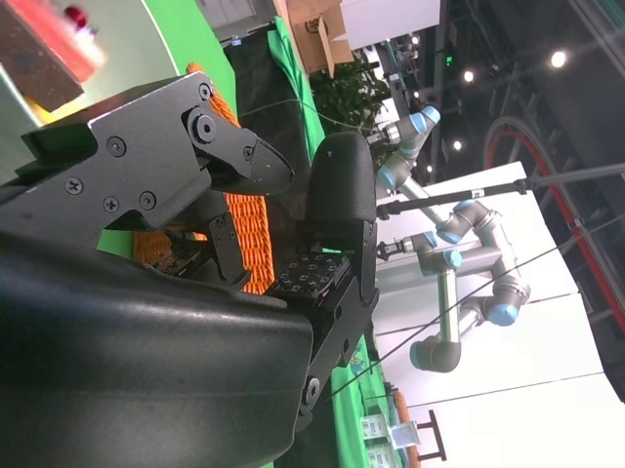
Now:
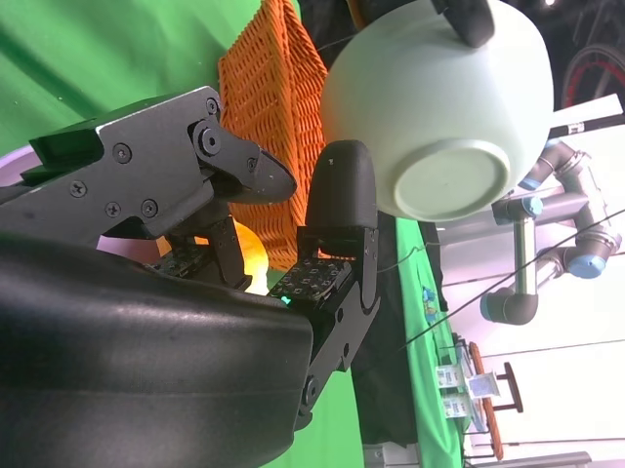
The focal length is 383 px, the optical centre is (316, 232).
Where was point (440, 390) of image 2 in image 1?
[366, 441]
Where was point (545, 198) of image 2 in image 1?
[464, 251]
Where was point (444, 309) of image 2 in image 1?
[374, 358]
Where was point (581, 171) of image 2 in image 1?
[494, 227]
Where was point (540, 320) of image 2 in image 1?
[463, 367]
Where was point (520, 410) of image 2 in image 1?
[444, 459]
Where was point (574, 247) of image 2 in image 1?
[492, 296]
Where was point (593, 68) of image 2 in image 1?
[506, 137]
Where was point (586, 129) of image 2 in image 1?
[486, 194]
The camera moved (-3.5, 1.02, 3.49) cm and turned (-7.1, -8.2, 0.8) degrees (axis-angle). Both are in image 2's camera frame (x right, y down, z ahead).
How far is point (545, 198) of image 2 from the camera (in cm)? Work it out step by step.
Same point in image 1: (464, 251)
Lens distortion: small
With the camera's turn undone = (464, 251) rotated by (7.1, 8.2, -0.8) degrees = (532, 200)
Parallax in x = 532 - 545 = -13 px
Pixels from centre = 532 - 316 = 216 px
Depth = (focal length * move right - pixels from centre * move ahead) / parallax = (383 * (-3.5) - 216 * 3.49) / (-13) = (-1340.5 - 753.84) / (-13) = -2094.34 / (-13) = 161.1 cm
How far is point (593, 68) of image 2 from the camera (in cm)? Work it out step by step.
Same point in image 1: (506, 137)
Lens distortion: small
With the camera's turn undone = (506, 137) rotated by (7.1, 8.2, -0.8) degrees = (589, 70)
Parallax in x = 589 - 593 = -4 px, too small to triangulate
Estimated depth ≈ 453.8 cm
